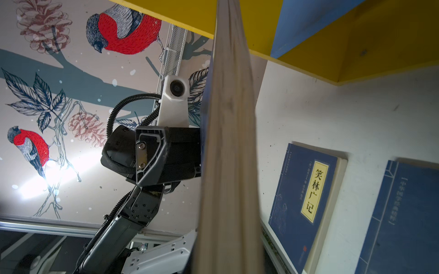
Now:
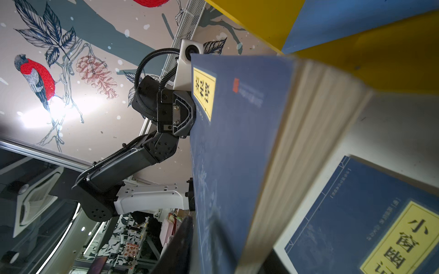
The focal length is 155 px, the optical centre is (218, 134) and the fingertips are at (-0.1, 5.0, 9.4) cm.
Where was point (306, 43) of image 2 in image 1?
[299, 36]
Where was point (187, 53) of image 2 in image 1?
[172, 88]
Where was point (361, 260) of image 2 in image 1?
out of view
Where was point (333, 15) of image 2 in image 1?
out of view
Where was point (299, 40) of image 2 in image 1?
[289, 35]
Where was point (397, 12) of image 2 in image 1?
out of view
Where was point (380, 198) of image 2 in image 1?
out of view
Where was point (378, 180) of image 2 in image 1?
out of view
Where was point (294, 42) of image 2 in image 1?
[283, 40]
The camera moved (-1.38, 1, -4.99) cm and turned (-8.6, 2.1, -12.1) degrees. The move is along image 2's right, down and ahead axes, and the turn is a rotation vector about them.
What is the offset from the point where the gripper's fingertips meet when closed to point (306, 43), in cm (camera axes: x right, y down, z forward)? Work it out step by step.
Match in image 1: (299, 36)
Lens distortion: small
Without the rotation = (299, 36) rotated by (8.6, -2.1, 12.1) degrees = (323, 24)
Disparity in y = 24 - 43 = -19 px
Pixels from centre = 24 - 134 = -110 px
Depth = (focal length * move down - pixels from centre * move ahead) / disparity = (155 * 1 - (-110) * (-4.99)) / (-19) = (155 - 548.9) / (-19) = -393.9 / (-19) = 20.7 cm
Right of the camera ≈ 11.8 cm
Down from the camera ≈ -11.5 cm
From the fingertips = (right, down, depth) - fingertips = (11.8, -11.5, 20.7) - (-0.1, 5.0, 9.4) = (11.9, -16.5, 11.3) cm
Between the fingers? no
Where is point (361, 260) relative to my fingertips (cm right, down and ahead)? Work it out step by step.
Match in image 1: out of view, so can't triangulate
Depth by eye ≈ 18.1 cm
Right of the camera ≈ 16.7 cm
Down from the camera ≈ 13.9 cm
From the fingertips = (right, down, depth) - fingertips = (16.7, 13.9, 18.1) - (-0.1, 5.0, 9.4) = (16.8, 8.9, 8.7) cm
Between the fingers? no
